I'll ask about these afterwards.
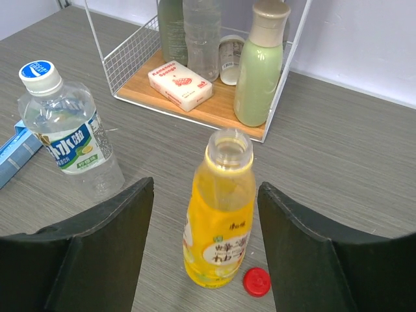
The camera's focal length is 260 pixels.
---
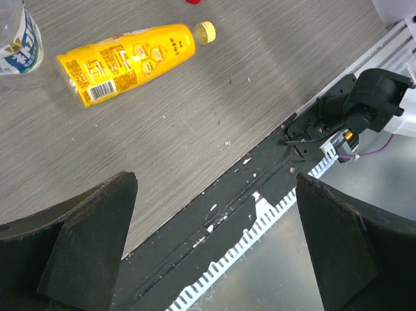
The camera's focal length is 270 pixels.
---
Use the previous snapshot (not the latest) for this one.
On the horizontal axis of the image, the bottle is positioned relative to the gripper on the left.
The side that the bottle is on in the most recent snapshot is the left.
